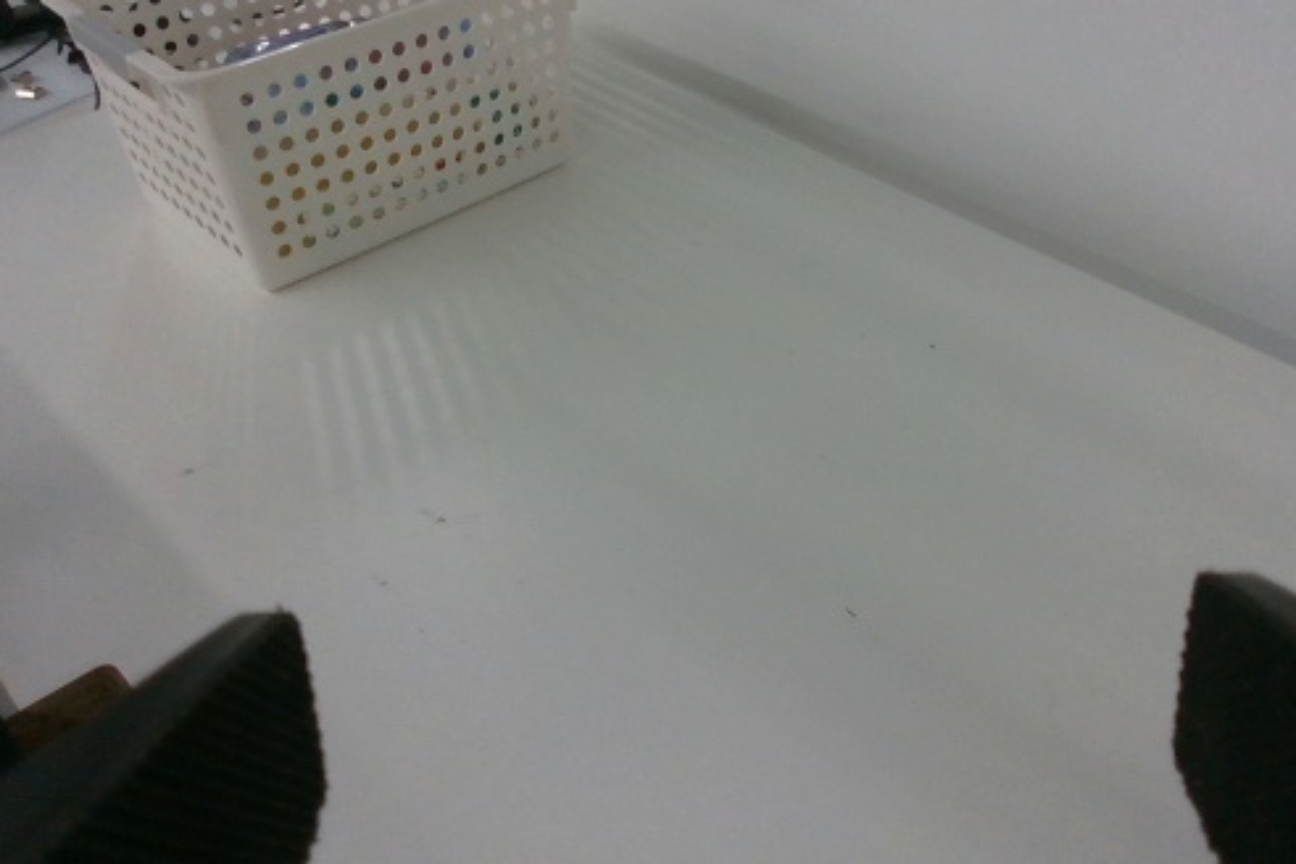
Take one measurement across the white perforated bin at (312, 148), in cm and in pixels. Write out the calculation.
Physical size ≈ 27.7 cm
Edge pixels: (126, 146), (568, 26)
Size in the image = √((568 - 126)² + (146 - 26)²) = 458 px
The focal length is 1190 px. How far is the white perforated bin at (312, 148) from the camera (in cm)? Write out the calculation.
Depth = focal length × physical size / size in the image = 1190 × 27.7 / 458 = 72.0 cm
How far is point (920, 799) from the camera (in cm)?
44.5
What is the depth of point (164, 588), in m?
0.53
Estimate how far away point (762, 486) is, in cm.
56.9
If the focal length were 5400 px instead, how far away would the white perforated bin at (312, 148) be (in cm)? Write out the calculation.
Depth = focal length × physical size / size in the image = 5400 × 27.7 / 458 = 326.6 cm
